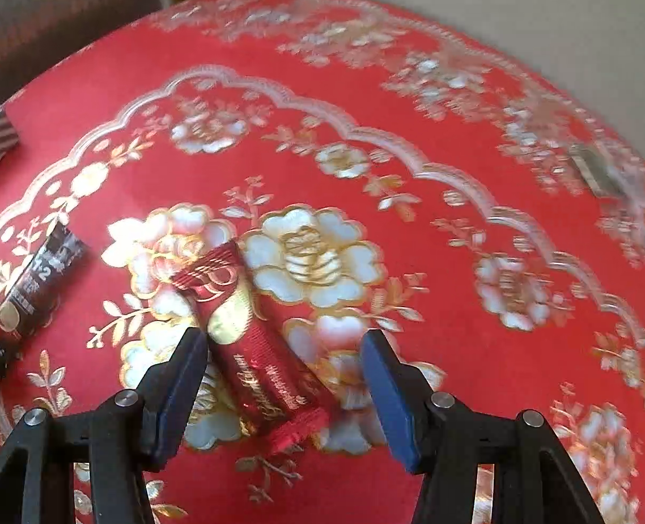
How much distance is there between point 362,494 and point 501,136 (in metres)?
0.247

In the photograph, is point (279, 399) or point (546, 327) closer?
point (279, 399)

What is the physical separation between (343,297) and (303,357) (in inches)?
1.22

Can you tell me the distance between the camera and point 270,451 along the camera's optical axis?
0.107m

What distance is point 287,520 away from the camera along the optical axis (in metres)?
0.094

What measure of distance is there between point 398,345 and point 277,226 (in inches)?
3.07

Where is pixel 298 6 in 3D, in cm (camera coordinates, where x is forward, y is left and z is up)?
(32.1, 1.9, 32.3)

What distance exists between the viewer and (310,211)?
0.160 meters

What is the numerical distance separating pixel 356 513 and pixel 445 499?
7.1 cm

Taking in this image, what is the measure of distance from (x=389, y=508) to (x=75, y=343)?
0.151 meters

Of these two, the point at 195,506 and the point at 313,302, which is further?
the point at 313,302

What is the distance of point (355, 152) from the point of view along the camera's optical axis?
18.4 centimetres

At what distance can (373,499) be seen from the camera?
100 millimetres

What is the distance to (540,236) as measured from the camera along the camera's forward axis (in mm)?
170

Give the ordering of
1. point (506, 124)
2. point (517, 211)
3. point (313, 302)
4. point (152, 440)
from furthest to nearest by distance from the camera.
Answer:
point (506, 124) → point (517, 211) → point (313, 302) → point (152, 440)

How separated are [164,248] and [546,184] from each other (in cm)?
25.1

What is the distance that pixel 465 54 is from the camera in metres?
0.290

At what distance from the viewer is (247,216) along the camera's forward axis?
0.155 metres

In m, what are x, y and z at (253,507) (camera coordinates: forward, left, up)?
(0.095, 0.022, -0.092)

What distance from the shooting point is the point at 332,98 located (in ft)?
0.691

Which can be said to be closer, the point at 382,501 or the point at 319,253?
the point at 382,501

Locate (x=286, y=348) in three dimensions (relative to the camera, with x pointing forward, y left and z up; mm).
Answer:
(120, 13, -33)

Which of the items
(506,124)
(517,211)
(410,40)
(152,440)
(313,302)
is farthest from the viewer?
(410,40)
